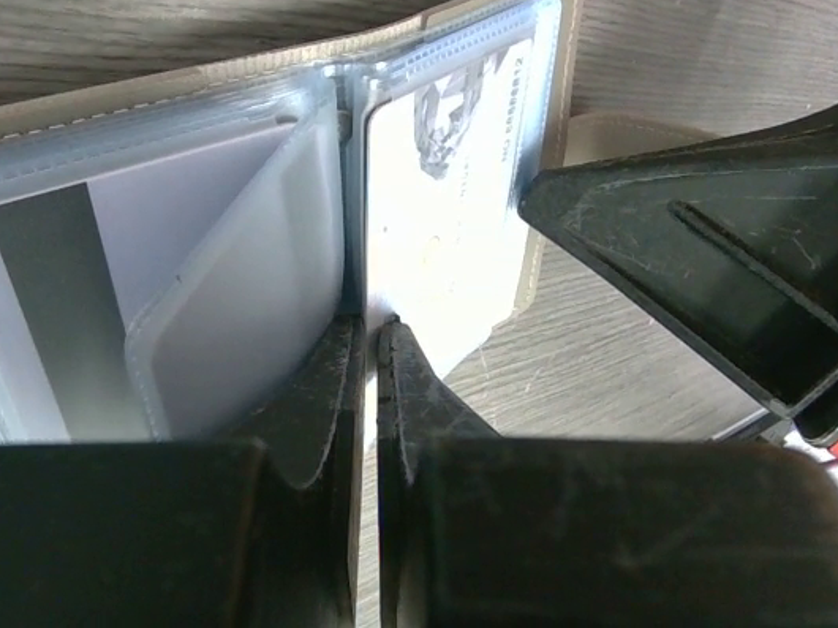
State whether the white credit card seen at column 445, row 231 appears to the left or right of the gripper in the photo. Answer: Right
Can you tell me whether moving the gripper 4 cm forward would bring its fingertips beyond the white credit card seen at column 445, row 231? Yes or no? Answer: Yes
